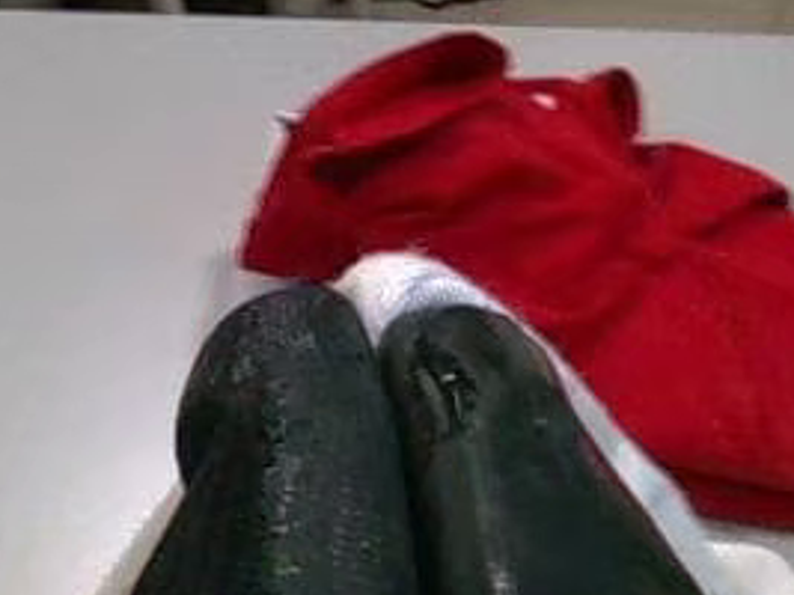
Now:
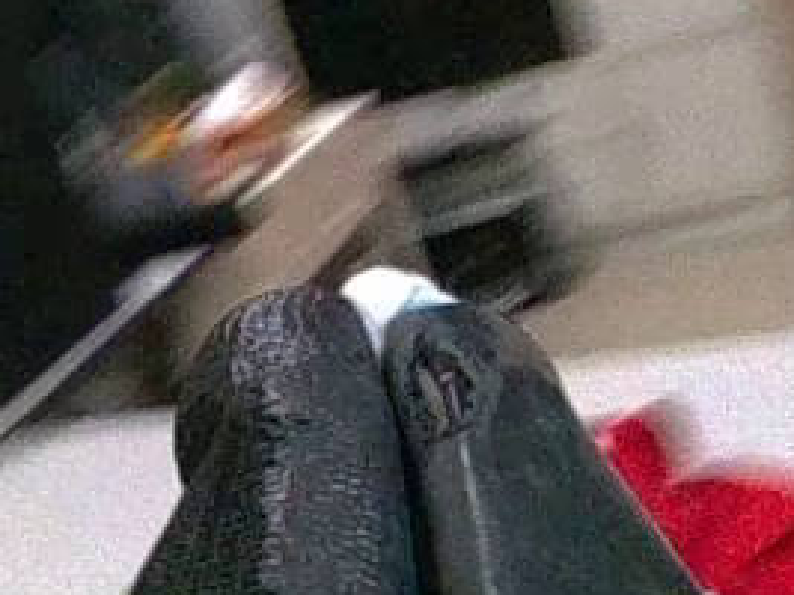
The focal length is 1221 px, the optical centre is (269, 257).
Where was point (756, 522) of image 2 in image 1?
[711, 191]
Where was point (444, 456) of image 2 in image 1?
on the gripper
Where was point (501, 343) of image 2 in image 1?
on the gripper
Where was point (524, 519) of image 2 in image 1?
on the gripper
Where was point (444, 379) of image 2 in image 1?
on the gripper
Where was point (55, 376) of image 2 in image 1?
out of view
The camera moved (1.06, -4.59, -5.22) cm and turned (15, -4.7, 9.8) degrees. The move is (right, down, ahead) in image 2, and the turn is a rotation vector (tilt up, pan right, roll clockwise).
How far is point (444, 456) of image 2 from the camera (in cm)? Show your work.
Same point in image 1: it moves with the camera, so can't triangulate
Depth by eye ~ 7.2 cm
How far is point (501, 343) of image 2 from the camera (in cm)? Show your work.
Same point in image 1: it moves with the camera, so can't triangulate
Depth by eye ~ 8.3 cm
